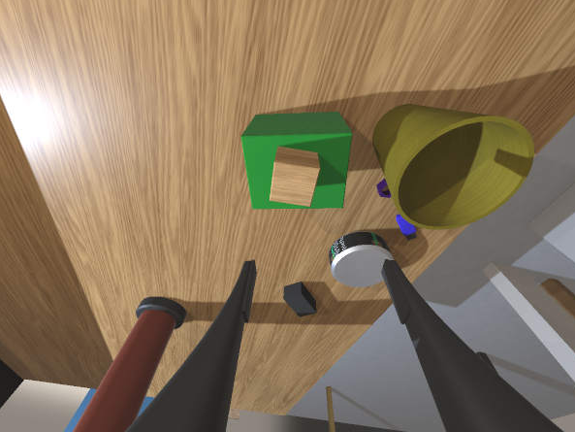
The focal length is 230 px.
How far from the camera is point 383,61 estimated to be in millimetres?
202

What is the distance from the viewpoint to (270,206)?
0.685ft

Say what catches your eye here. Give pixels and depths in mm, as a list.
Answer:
- cube (294,176): 156 mm
- can (359,258): 299 mm
- nut (382,192): 272 mm
- cup (450,163): 205 mm
- plug (406,227): 301 mm
- box (303,137): 171 mm

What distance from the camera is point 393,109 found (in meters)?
0.22

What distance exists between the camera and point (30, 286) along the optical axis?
0.43 meters

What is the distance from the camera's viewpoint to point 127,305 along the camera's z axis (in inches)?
17.79

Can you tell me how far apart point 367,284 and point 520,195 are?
1.40 m

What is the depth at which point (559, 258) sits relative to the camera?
1.44 m

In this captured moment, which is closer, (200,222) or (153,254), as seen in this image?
(200,222)

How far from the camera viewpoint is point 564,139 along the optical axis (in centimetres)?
101.9

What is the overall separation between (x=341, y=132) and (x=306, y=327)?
1.386 ft

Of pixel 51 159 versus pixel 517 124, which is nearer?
pixel 517 124

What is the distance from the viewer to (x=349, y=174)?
0.877ft

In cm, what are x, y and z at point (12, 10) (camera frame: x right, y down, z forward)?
(-23.5, -17.4, 19.0)

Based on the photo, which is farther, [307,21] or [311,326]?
[311,326]

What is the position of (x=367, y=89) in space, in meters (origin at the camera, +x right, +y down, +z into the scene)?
(0.075, -0.119, 0.216)

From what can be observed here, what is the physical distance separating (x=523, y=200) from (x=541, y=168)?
0.18m

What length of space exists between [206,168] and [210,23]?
13.6 cm
